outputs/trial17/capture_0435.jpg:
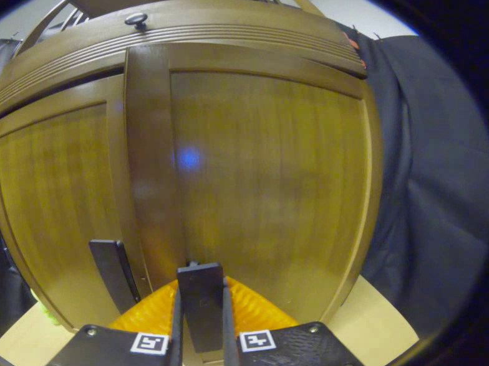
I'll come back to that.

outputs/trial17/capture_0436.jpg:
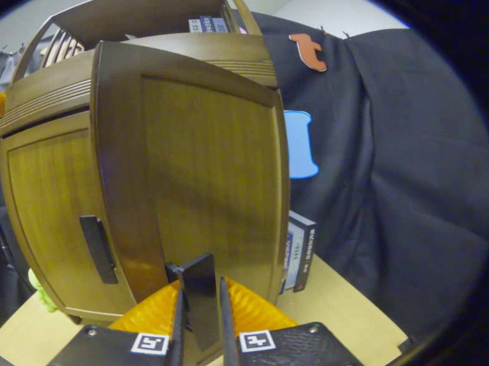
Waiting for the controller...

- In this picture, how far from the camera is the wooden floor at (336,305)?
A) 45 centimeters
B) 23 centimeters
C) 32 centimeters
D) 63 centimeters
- A
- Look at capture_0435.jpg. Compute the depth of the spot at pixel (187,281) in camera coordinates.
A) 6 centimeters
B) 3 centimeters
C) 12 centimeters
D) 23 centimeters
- C
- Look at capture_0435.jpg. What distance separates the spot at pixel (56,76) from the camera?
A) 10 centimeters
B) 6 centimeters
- A
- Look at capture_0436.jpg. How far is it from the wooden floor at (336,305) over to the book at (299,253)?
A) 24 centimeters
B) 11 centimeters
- A
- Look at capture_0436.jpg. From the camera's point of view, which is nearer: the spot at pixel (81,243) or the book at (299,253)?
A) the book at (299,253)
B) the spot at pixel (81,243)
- B
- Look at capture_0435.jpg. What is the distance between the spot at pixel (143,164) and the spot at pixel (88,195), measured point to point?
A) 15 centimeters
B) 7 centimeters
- B
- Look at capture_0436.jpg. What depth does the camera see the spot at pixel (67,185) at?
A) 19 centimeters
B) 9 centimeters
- A
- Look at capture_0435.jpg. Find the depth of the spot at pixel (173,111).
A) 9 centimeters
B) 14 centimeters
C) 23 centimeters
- B
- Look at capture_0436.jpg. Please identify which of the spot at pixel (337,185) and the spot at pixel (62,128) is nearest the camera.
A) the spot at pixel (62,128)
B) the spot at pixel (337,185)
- A
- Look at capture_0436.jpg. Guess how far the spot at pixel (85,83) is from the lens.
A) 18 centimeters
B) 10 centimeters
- A
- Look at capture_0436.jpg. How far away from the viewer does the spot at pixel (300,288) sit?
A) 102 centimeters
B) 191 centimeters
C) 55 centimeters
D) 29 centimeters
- C
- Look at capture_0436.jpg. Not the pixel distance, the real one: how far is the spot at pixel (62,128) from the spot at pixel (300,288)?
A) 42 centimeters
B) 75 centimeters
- B
